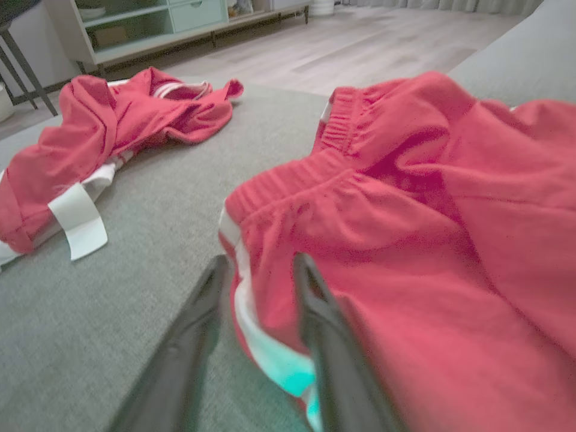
What's the depth of the spot at (481,69) in this frame?
52.0 cm

Tell me whether the spot at (121,74) is closer to the camera than the white label at (80,222).
no

Tell me whether the spot at (548,36) is closer to the camera than the spot at (488,16).
yes

Tell me: the spot at (567,188) or the spot at (140,45), which is nearer the camera?
the spot at (567,188)

Give the depth of the spot at (143,263) relative to the camera.
17.1 cm

How far apart, point to point, are the spot at (548,36) and the white label at (80,222)?
84.8 cm

